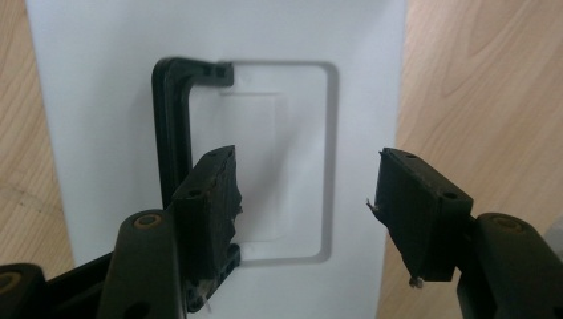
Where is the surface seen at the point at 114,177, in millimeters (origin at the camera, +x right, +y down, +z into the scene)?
(-86, 9, 148)

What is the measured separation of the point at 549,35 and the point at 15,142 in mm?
321

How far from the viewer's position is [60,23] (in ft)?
0.421

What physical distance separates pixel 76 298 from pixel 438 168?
0.640 feet

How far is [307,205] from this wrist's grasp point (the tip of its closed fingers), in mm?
54

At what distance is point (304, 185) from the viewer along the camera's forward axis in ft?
0.528

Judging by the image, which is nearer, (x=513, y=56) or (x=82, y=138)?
(x=82, y=138)

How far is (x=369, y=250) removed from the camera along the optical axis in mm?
173

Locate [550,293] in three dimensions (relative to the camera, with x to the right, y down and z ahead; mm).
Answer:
(48, 24, 51)

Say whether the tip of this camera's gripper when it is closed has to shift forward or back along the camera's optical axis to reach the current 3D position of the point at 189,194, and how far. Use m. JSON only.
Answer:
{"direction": "back", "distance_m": 0.038}

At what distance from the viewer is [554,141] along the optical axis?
0.189m

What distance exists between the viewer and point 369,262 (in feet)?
0.575

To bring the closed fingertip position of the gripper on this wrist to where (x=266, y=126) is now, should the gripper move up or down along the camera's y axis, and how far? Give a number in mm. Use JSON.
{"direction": "up", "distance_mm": 25}

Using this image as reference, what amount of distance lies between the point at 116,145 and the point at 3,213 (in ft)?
0.320

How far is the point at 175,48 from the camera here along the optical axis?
135mm

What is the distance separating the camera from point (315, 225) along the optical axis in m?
0.168

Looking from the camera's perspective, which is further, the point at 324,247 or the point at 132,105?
the point at 324,247

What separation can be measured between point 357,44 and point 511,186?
150 millimetres

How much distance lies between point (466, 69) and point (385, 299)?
6.45 inches

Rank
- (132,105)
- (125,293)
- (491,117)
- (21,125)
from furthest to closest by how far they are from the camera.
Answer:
(491,117) > (21,125) > (132,105) > (125,293)

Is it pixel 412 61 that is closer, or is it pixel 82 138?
pixel 82 138

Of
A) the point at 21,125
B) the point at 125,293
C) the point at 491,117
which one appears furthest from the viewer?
the point at 491,117

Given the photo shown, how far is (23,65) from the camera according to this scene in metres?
0.155

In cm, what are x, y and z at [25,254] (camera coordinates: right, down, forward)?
(-16.0, 5.9, 17.9)

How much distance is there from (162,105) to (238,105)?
49 millimetres

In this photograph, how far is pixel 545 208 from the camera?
0.658 feet

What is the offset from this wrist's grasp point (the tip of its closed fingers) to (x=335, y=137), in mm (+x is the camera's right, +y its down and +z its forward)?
(19, -19, 40)
